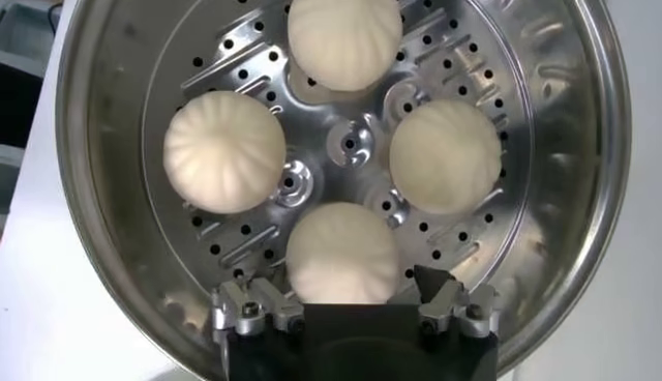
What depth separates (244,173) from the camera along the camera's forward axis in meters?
0.195

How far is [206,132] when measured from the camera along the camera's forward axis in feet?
0.620

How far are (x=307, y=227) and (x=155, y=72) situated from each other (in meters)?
0.147

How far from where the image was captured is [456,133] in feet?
0.683

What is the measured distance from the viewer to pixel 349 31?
7.95 inches

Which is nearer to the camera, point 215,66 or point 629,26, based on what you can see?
point 215,66

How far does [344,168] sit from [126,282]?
148 mm

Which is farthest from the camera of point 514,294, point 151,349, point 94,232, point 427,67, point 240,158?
point 151,349

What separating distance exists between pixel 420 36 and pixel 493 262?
0.580 feet

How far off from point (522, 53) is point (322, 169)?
0.165 m

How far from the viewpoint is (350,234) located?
204 millimetres

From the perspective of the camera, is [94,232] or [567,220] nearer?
[94,232]

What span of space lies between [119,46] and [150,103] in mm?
47

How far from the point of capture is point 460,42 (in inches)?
9.90

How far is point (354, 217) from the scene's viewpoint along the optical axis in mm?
211

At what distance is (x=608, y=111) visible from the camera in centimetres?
19.0

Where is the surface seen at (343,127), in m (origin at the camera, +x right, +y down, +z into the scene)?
(0.007, -0.046, 0.244)

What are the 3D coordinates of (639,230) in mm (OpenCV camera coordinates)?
(308, 39, 339)

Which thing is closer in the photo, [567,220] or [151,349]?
[567,220]

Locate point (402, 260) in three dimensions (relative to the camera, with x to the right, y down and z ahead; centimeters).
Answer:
(5.0, 5.0, 24.9)

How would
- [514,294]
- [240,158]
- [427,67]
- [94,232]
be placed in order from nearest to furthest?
[94,232] < [240,158] < [514,294] < [427,67]

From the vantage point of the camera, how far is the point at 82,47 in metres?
0.163

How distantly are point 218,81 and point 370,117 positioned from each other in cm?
11.0
